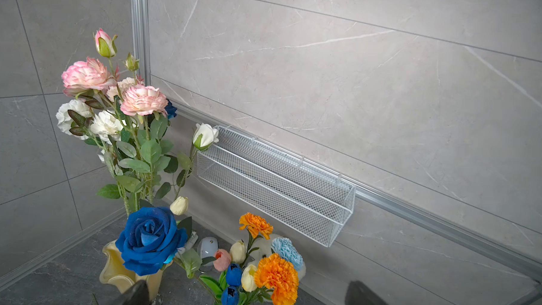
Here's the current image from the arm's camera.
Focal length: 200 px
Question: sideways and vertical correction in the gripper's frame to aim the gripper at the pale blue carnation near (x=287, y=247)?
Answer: 0.067 m to the right; 0.206 m down

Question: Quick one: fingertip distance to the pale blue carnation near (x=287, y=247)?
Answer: 0.315 m

